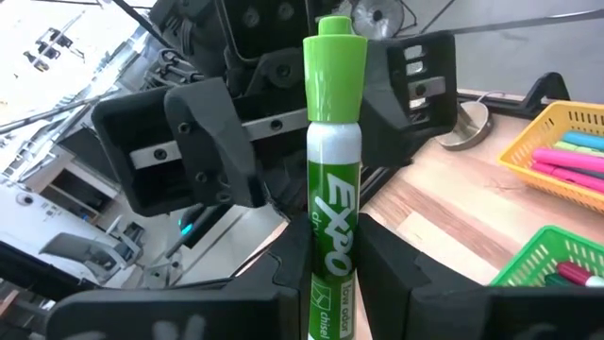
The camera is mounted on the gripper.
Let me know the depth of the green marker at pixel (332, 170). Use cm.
8.7 cm.
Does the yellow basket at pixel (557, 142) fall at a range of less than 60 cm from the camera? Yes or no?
Yes.
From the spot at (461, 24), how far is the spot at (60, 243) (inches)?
156.6 in.
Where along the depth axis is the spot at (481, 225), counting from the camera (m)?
0.414 m.
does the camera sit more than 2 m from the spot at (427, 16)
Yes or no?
Yes.
